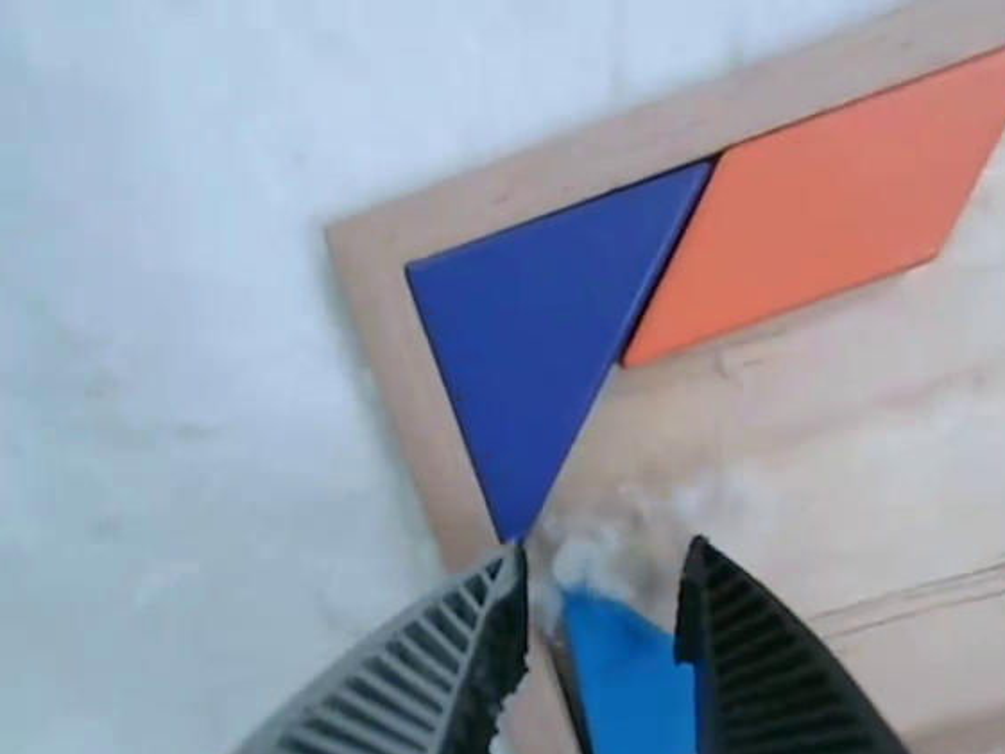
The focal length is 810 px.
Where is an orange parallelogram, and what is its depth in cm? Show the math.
Location: (844, 197)
Opposite edges: (807, 121), (865, 281)
Size in the image = √((865 − 807)² + (281 − 121)²) = 170 px
Physical size ≈ 2.3 cm
Depth = focal length × physical size ÷ size in the image = 810 × 2.3 ÷ 170 = 11.0 cm
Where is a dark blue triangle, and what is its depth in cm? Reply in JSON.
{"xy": [529, 308], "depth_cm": 11.6}
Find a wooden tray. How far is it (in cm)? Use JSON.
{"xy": [912, 448], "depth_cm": 12.4}
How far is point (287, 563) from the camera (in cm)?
13.1
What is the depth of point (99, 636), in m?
0.134
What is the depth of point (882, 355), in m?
0.121
